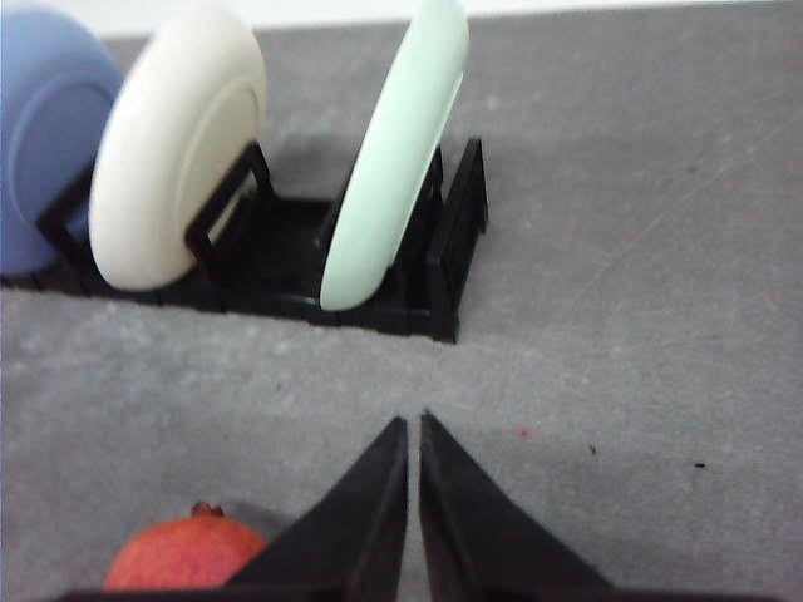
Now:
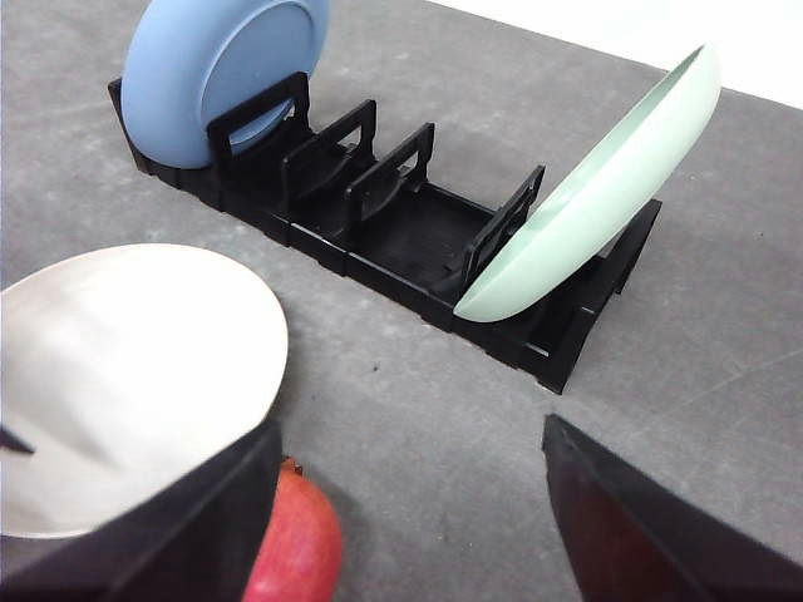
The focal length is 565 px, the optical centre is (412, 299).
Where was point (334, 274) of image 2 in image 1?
[215, 314]
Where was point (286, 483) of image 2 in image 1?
[193, 526]
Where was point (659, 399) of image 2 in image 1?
[543, 313]
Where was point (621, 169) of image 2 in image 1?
[387, 122]
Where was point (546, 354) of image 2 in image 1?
[428, 312]
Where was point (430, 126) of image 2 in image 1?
[253, 143]
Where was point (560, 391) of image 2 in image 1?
[454, 341]
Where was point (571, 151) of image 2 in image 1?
hidden
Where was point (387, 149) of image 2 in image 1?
hidden
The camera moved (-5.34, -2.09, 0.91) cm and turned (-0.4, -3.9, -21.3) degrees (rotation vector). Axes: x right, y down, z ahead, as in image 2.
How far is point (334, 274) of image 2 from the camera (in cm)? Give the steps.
Same point in image 1: (215, 314)
Lens distortion: small
With the camera's turn undone = (215, 314) rotated by (0.4, 3.9, 21.3) degrees = (265, 246)
Parallax in x = 265 − 334 = -69 px
Pixels from centre = 265 − 412 = -147 px
Depth = (focal length × move right − pixels from centre × move ahead) ÷ parallax = (565 × (-5.34) − (-147) × 0.91) ÷ (-69) = (-3017.1 − (-133.77)) ÷ (-69) = -2883.33 ÷ (-69) = 41.8 cm
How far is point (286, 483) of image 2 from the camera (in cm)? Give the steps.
Same point in image 1: (193, 526)
Lens distortion: small
With the camera's turn undone = (193, 526) rotated by (0.4, 3.9, 21.3) degrees = (172, 430)
Parallax in x = 172 − 286 = -114 px
Pixels from centre = 172 − 412 = -240 px
Depth = (focal length × move right − pixels from centre × move ahead) ÷ parallax = (565 × (-5.34) − (-240) × 0.91) ÷ (-114) = (-3017.1 − (-218.4)) ÷ (-114) = -2798.7 ÷ (-114) = 24.5 cm
